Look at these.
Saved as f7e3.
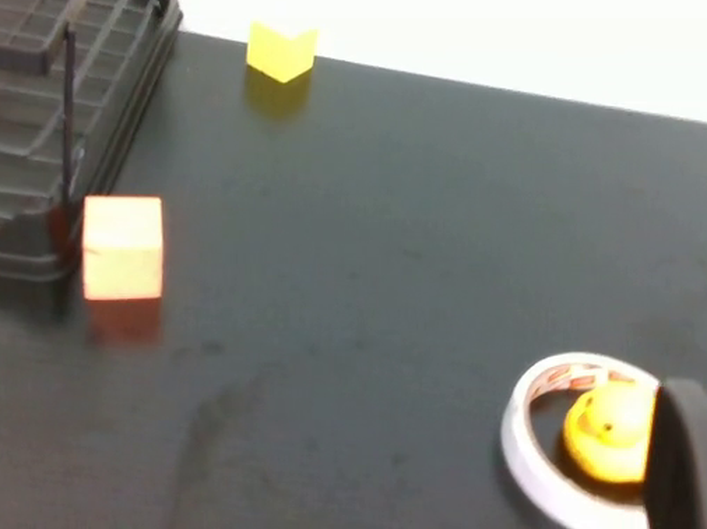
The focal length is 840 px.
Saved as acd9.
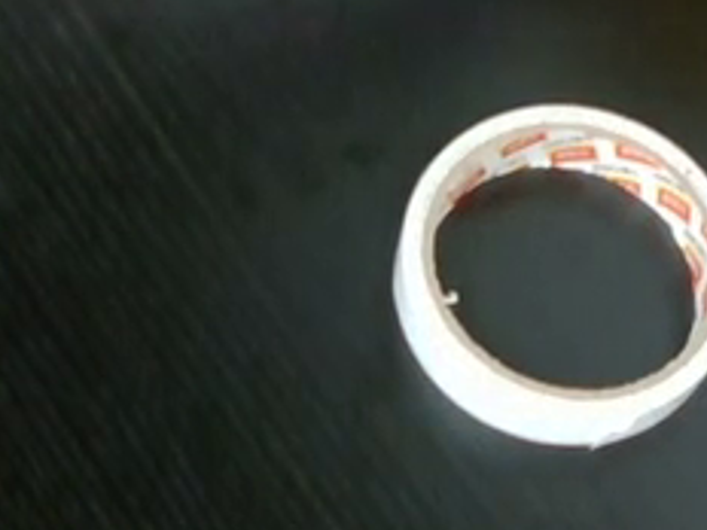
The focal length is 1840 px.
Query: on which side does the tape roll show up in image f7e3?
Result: Right
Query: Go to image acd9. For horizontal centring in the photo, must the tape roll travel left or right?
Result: Left
